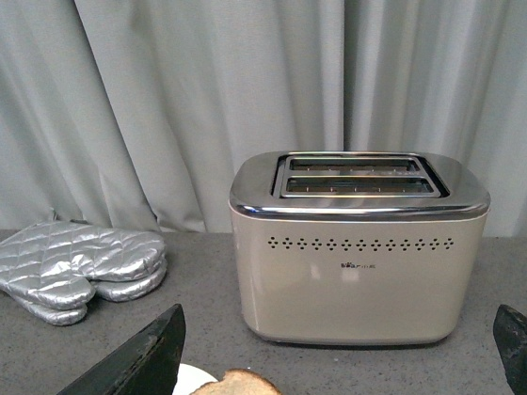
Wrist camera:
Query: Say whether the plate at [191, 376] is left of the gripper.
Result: yes
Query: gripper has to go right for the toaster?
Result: yes
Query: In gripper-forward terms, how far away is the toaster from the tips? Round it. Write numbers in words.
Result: twenty-one centimetres
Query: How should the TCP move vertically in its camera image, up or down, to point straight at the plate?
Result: down
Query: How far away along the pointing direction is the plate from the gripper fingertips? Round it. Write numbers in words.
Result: seventeen centimetres
